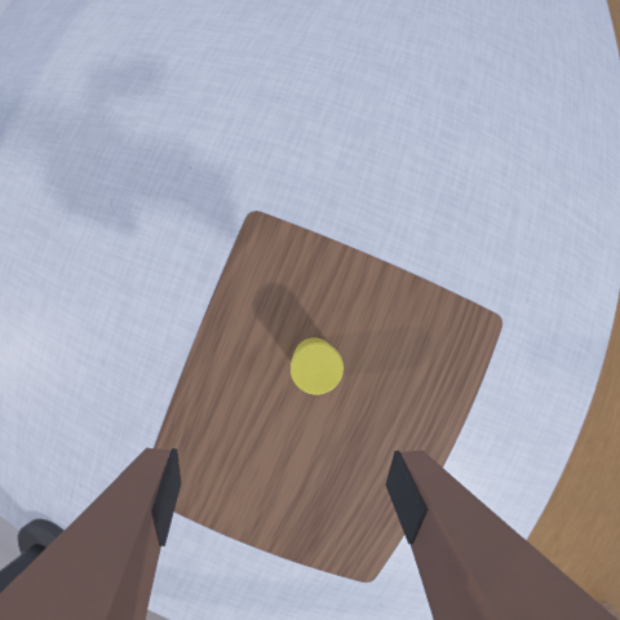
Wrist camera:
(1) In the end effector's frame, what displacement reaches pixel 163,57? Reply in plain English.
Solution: Using the gripper's own axes, the move from the fingertips to pixel 163,57 is 11.8 centimeters left, 25.3 centimeters up and 30.7 centimeters forward.
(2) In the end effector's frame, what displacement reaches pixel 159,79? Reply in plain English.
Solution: Using the gripper's own axes, the move from the fingertips to pixel 159,79 is 11.8 centimeters left, 22.2 centimeters up and 29.6 centimeters forward.
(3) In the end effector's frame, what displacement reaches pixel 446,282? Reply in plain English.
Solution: Using the gripper's own axes, the move from the fingertips to pixel 446,282 is 15.1 centimeters right, 2.0 centimeters up and 19.7 centimeters forward.
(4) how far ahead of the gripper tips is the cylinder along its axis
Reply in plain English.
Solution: Moving straight along its axis, the tool tip reaches the level of the cylinder after 12.1 centimeters.
